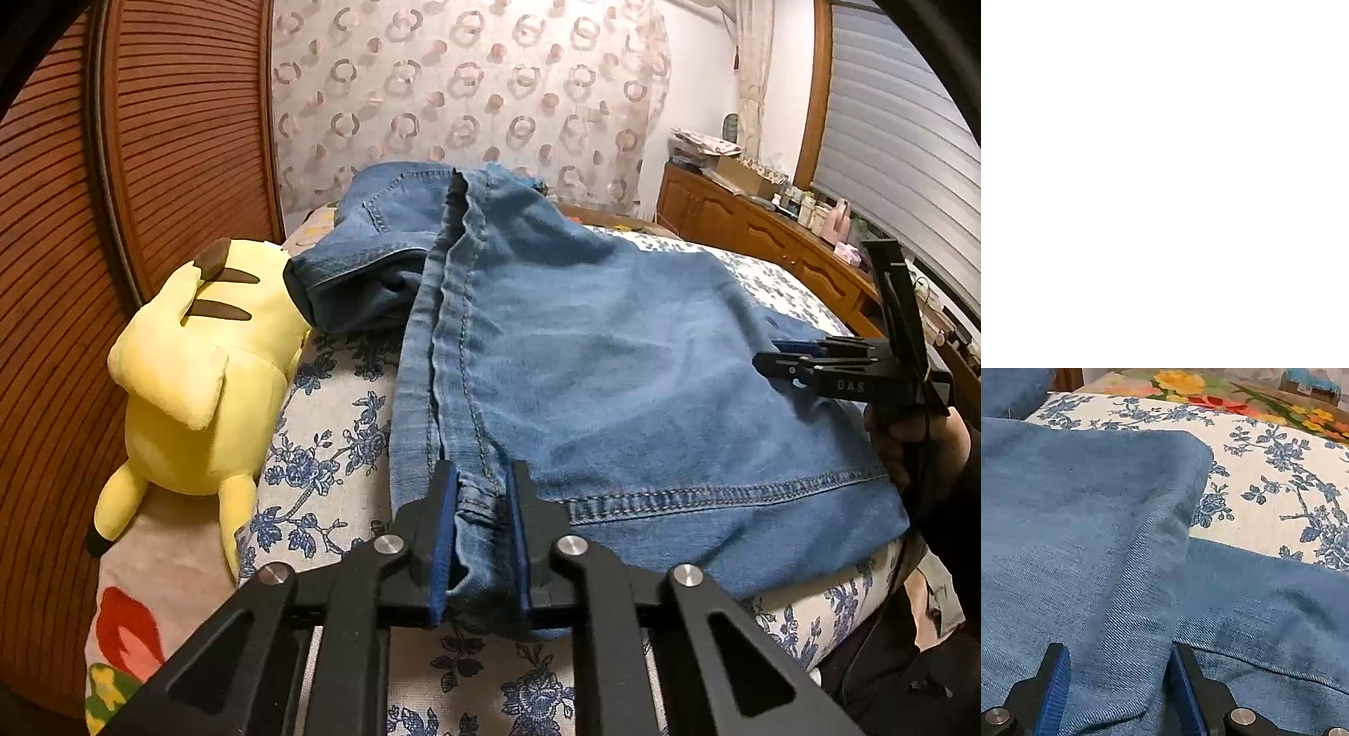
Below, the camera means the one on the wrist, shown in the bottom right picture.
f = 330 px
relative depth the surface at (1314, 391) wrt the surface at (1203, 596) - 52.4 inches.
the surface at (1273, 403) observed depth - 42.1 inches.
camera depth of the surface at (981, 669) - 4.0 inches.
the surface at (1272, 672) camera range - 4.7 inches.
